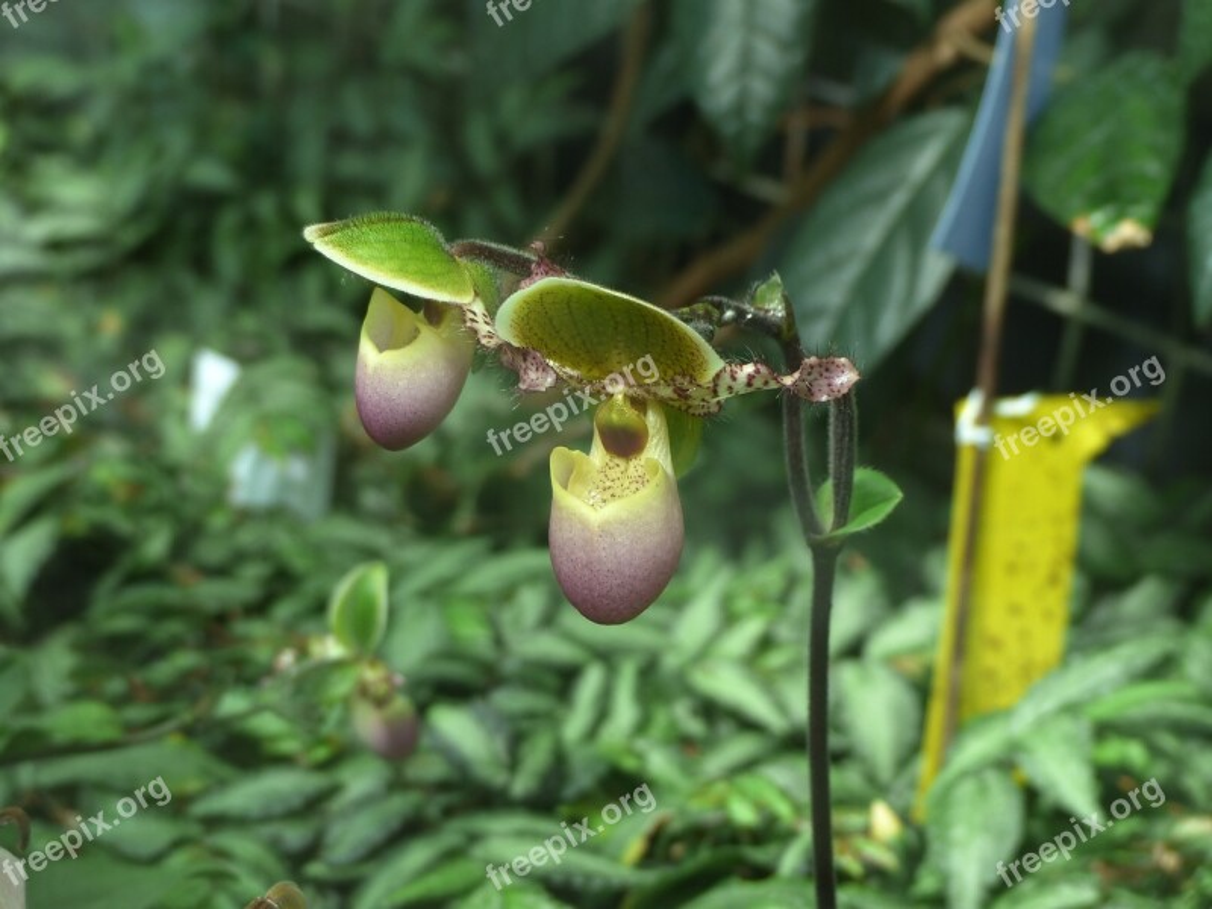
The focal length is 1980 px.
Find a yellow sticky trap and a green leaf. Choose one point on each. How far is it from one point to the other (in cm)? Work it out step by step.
Yellow sticky trap: at (1018, 550), depth ≈ 88.9 cm
Green leaf: at (876, 241), depth ≈ 109.5 cm
Offset across the image ≈ 16.5 cm
Depth offset = 109.5 - 88.9 = 20.6 cm
Total distance = √(offset across the image² + depth offset²) = √(16.5² + 20.6²) = 26.4 cm
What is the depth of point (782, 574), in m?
1.098
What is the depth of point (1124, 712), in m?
0.878
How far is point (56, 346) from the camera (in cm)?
144.5
